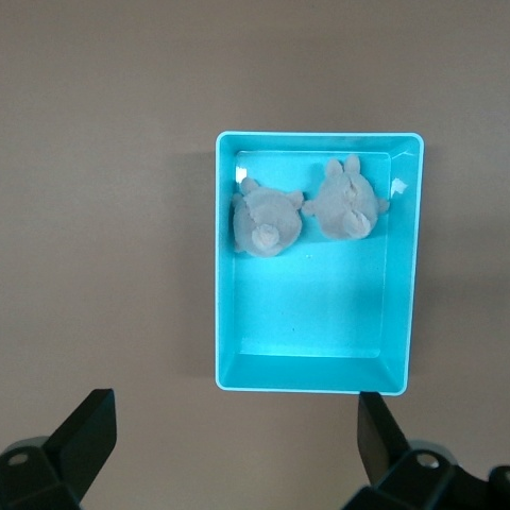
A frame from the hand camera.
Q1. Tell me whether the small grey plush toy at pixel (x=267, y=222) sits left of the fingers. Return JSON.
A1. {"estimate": false}

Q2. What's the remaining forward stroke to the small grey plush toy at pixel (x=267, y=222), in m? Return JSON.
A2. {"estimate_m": 0.360}

